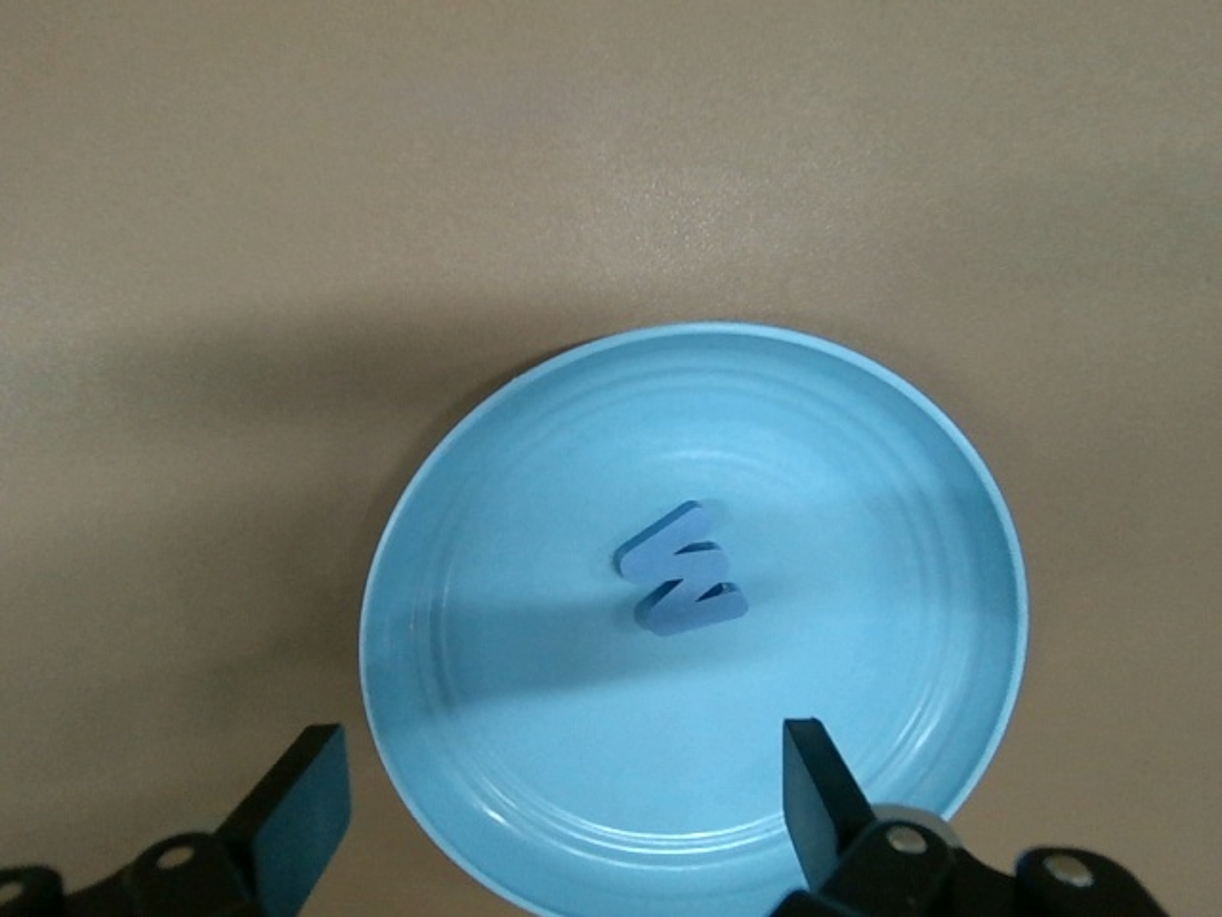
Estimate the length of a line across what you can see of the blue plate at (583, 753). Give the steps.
Physical size ~ 19.2 cm
Edge pixels: (363, 619), (1026, 619)
Size in the image = 1026 - 363 = 663 px
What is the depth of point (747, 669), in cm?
24.0
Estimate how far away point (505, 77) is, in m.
0.203
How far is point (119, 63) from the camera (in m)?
0.196
